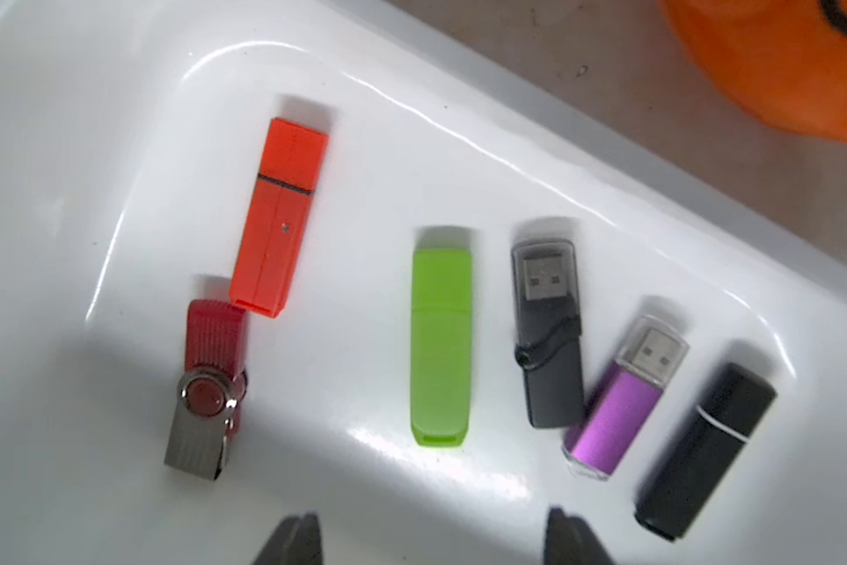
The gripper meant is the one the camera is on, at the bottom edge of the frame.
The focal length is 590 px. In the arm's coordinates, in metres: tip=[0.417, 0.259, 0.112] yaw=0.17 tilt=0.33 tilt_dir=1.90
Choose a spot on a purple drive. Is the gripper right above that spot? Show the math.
Purple drive: at (631, 389)
Going straight down, the gripper lands at: (427, 349)
Error right in the image: about 0.063 m
Error up in the image: about -0.012 m
Image right, in the arm's axes = (cos(yaw), sin(yaw)) = (cos(0.17), sin(0.17)) = (0.986, 0.169)
Image up, in the arm's axes = (-sin(yaw), cos(yaw)) = (-0.169, 0.986)
Move = error right * image right + error up * image up = 0.063 * (0.986, 0.169) + (-0.012) * (-0.169, 0.986) = (0.064, -0.001) m
Target = tip + move = (0.417, 0.259) + (0.064, -0.001) = (0.481, 0.258) m
Distance to move = sqrt(0.064^2 + (-0.001)^2) = 0.064 m
Lined up (within 0.02 m)? 0.064 >= 0.02, so no
